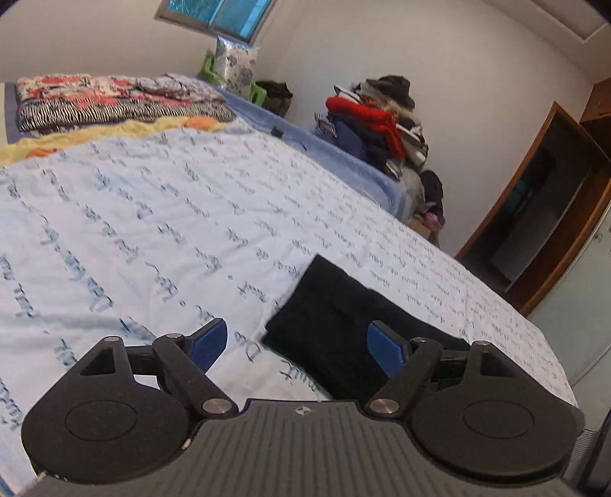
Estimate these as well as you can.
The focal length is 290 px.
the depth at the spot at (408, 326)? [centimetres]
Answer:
roughly 39 centimetres
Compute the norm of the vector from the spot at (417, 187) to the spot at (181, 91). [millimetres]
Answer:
roughly 1780 millimetres
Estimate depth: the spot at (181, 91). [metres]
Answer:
roughly 0.97 metres
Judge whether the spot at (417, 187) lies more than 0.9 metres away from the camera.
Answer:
yes
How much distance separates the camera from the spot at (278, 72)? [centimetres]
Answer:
roughly 250 centimetres
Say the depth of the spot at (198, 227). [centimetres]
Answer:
roughly 36 centimetres
